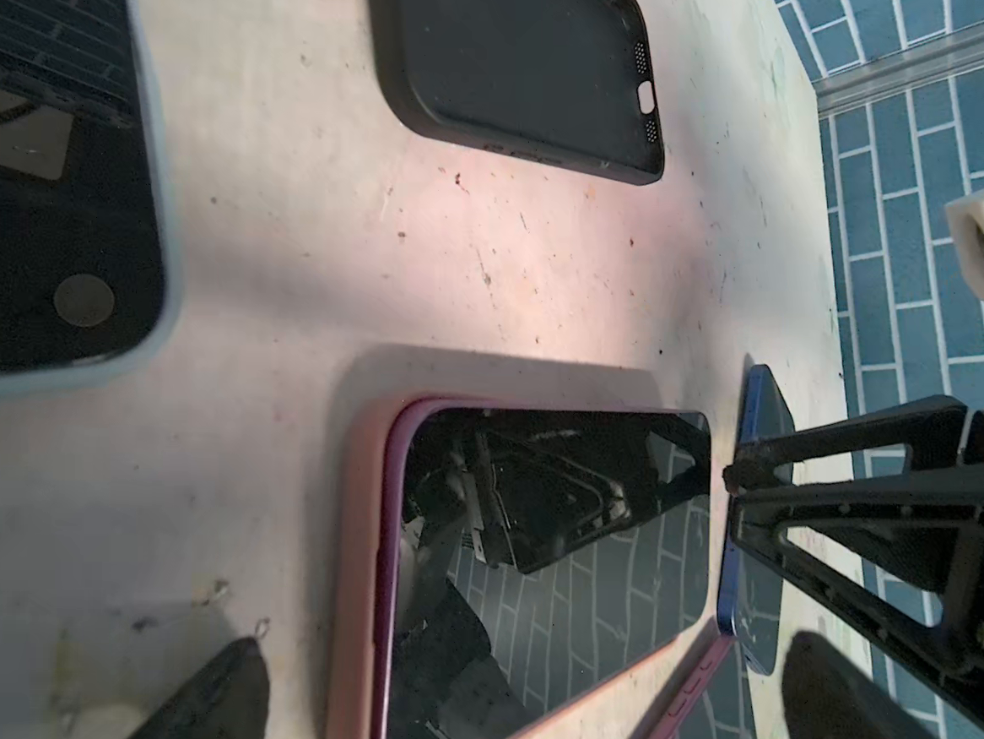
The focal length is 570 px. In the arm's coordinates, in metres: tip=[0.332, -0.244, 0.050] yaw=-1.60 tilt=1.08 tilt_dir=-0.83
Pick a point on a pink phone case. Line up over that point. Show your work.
Pink phone case: at (356, 567)
Going straight down, the gripper lands at: (409, 634)
Gap right in the image: about -0.007 m
Gap up in the image: about 0.012 m
Image right, in the arm's axes = (cos(yaw), sin(yaw)) = (cos(-1.60), sin(-1.60)) = (-0.029, -1.000)
Image up, in the arm's axes = (-sin(yaw), cos(yaw)) = (1.000, -0.029)
Move = gap right * image right + gap up * image up = -0.007 * (-0.029, -1.000) + 0.012 * (1.000, -0.029) = (0.012, 0.007) m
New position = tip + move = (0.332, -0.244) + (0.012, 0.007) = (0.344, -0.237) m
Distance to move = sqrt(0.012^2 + 0.007^2) = 0.014 m
Lined up to begin with (within 0.02 m)? 0.014 < 0.02, so yes
